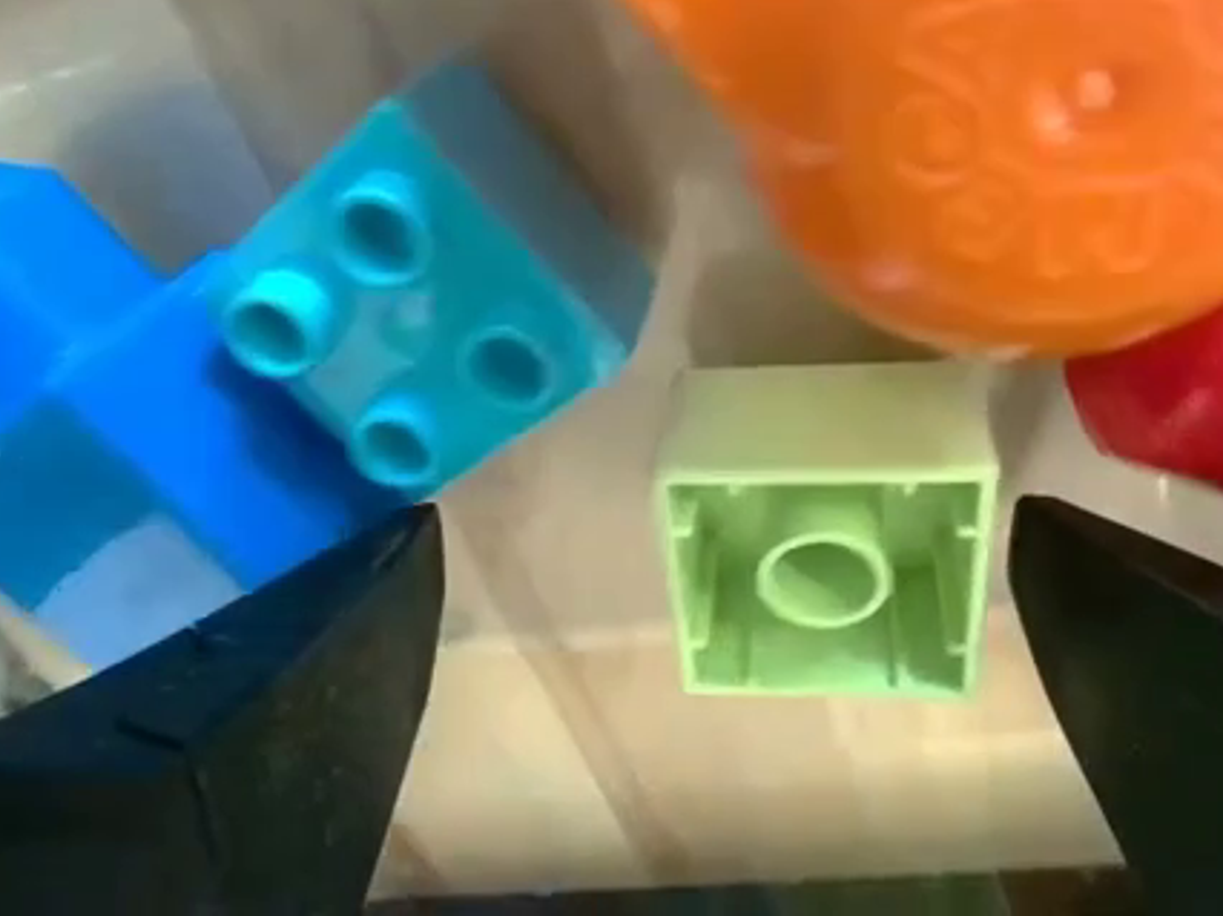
Prompt: Any idea how wide the light green brick is, in cm? No need to be exact. Say it as you would aloud.
Response: Three centimetres

Prompt: Looking at this photo, what's the depth of the light green brick, in cm? No need to be exact. Say it as you would aloud.
Response: Ten centimetres

